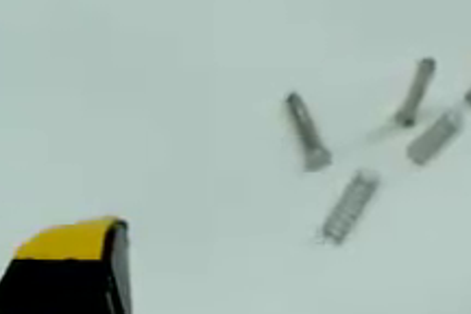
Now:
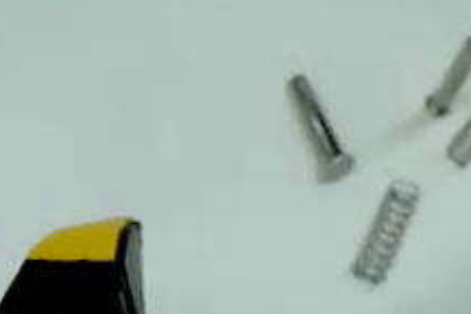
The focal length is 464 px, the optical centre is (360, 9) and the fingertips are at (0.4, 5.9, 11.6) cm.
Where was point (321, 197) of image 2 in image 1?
[302, 186]
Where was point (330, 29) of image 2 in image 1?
[322, 60]
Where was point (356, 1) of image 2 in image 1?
[347, 37]
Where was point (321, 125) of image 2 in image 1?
[307, 129]
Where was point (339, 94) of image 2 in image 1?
[326, 108]
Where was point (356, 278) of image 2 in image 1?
[322, 240]
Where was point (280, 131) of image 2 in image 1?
[275, 136]
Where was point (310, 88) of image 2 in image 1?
[302, 103]
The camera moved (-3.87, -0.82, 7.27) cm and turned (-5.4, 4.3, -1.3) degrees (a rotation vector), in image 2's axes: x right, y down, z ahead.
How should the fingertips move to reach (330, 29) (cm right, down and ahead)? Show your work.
Same point in image 1: (322, 60)
Lens distortion: small
With the camera's turn undone = (322, 60) rotated by (5.4, -4.3, 1.3) degrees = (286, 15)
Shift in x = 286 - 330 = -44 px
Pixels from centre = 286 - 360 = -74 px
Depth = (focal length × move right - pixels from centre × move ahead) / shift = (464 × (-3.87) - (-74) × 7.27) / (-44) = (-1795.68 - (-537.98)) / (-44) = -1257.7 / (-44) = 28.6 cm
Right of the camera = (x - centre x) × depth / focal length = (330 - 360) × 28.6 / 464 = -1.8 cm
Down from the camera = (y - centre y) × depth / focal length = (29 - 9) × 28.6 / 464 = 1.2 cm
From the fingertips = (right, down, depth) - fingertips = (-1.8, 1.2, 28.6) - (0.4, 5.9, 11.6) = (-2.2, -4.7, 17.0) cm
Would the fingertips close on that exact spot? no
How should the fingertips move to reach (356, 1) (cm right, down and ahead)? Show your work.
Same point in image 1: (347, 37)
Lens distortion: small
With the camera's turn undone = (347, 37) rotated by (5.4, -4.3, 1.3) degrees = (312, -7)
Shift in x = 312 - 356 = -44 px
Pixels from centre = 312 - 360 = -48 px
Depth = (focal length × move right - pixels from centre × move ahead) / shift = (464 × (-3.87) - (-48) × 7.27) / (-44) = (-1795.68 - (-348.96)) / (-44) = -1446.72 / (-44) = 32.9 cm
Right of the camera = (x - centre x) × depth / focal length = (356 - 360) × 32.9 / 464 = -0.3 cm
Down from the camera = (y - centre y) × depth / focal length = (1 - 9) × 32.9 / 464 = -0.6 cm
From the fingertips = (right, down, depth) - fingertips = (-0.3, -0.6, 32.9) - (0.4, 5.9, 11.6) = (-0.7, -6.5, 21.3) cm
Would the fingertips close on that exact spot? no
